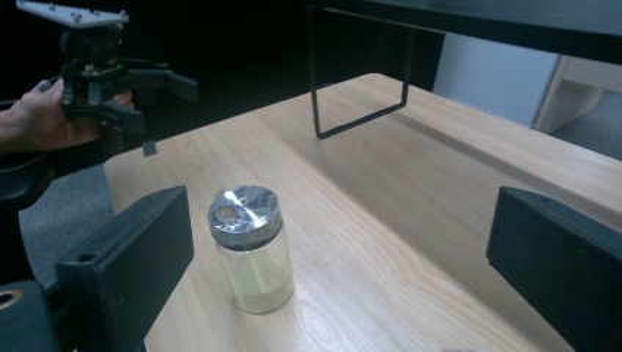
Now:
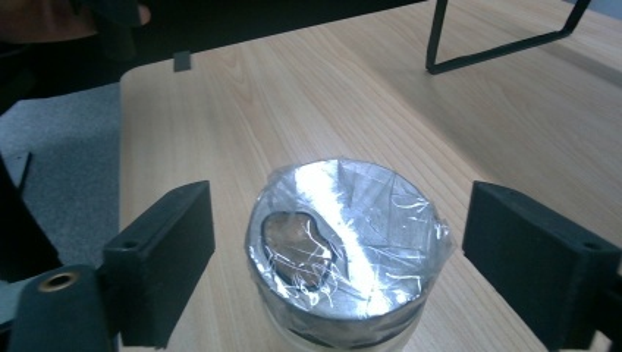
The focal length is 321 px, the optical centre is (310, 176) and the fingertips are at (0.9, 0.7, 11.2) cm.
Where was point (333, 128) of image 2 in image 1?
[258, 180]
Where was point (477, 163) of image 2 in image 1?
[344, 189]
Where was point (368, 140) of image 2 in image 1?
[280, 184]
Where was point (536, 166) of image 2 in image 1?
[379, 185]
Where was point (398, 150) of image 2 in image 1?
[299, 188]
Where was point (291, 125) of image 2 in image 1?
[231, 182]
